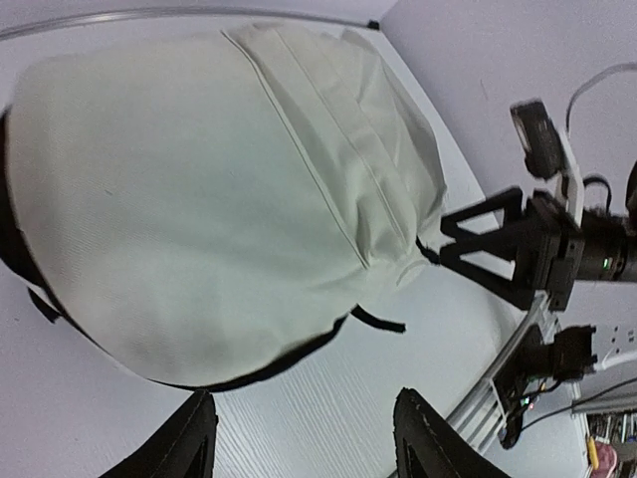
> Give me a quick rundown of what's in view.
A large cream fabric item with black trim and straps lies on a pale work surface. A black robot gripper on the right is at the edge of the fabric, and this camera's own gripper shows along the bottom. There are cables and a metal rail on the right side.
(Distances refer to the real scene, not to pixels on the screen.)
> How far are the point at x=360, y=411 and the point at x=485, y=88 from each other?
63.9 cm
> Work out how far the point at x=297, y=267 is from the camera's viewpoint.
21.6 cm
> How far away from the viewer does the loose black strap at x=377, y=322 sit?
40.6 cm
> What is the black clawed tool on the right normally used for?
It's a robot gripper, used for grasping and moving objects.
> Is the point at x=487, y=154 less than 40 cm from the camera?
No
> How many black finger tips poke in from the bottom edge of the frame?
There are two.
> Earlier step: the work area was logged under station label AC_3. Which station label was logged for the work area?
The station label was AC_3.
